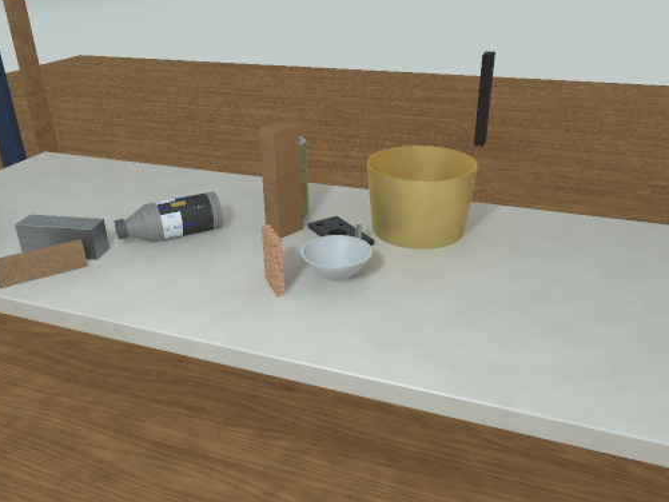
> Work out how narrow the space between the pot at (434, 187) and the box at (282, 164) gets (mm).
103
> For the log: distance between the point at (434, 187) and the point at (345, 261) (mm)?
165
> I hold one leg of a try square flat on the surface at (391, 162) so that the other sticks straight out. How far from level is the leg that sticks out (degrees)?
4
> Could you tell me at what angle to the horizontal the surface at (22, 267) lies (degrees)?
90
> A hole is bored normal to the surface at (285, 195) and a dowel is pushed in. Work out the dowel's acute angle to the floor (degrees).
0
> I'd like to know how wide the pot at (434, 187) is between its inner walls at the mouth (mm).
164
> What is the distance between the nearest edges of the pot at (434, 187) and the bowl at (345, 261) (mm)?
71
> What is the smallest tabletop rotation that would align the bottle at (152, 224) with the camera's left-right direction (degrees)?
27
